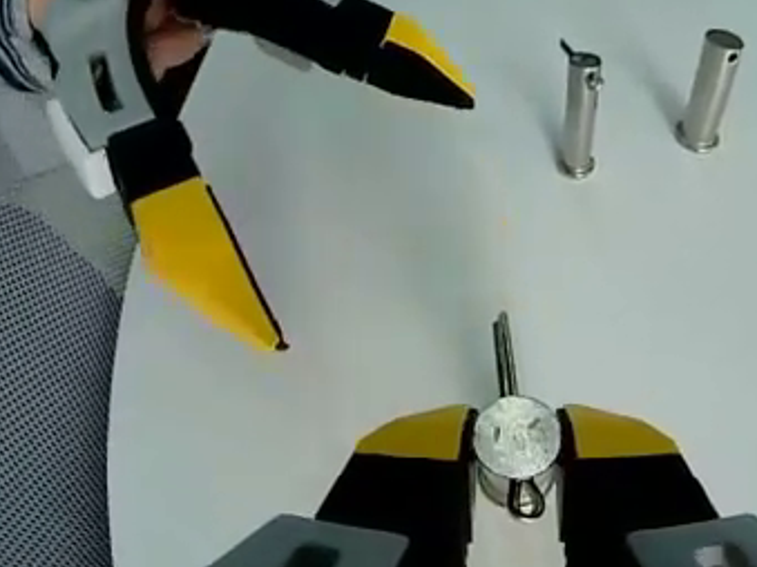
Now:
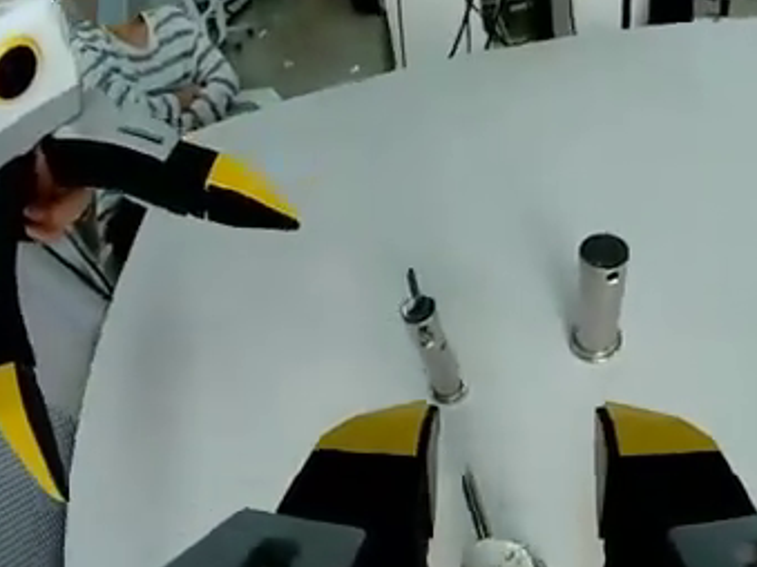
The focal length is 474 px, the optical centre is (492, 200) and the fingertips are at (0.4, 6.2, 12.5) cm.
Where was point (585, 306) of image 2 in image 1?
[696, 96]
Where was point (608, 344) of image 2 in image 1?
[708, 138]
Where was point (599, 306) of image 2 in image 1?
[712, 92]
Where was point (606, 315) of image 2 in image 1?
[716, 103]
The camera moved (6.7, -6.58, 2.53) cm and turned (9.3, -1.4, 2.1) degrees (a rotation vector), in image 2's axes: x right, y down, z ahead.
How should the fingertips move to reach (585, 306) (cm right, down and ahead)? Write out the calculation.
In image 1: (696, 96)
Lens distortion: too large to triangulate
Depth by eye ≈ 19.1 cm
Right of the camera ≈ 3.9 cm
Down from the camera ≈ 4.4 cm
Offset = (right, down, depth) - fingertips = (3.9, 4.4, 19.1) - (0.4, 6.2, 12.5) = (3.5, -1.8, 6.6) cm
Between the fingers? no
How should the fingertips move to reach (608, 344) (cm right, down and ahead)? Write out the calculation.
In image 1: (708, 138)
Lens distortion: too large to triangulate
Depth by eye ≈ 20.5 cm
Right of the camera ≈ 5.3 cm
Down from the camera ≈ 6.6 cm
Offset = (right, down, depth) - fingertips = (5.3, 6.6, 20.5) - (0.4, 6.2, 12.5) = (4.9, 0.4, 8.0) cm
Between the fingers? no
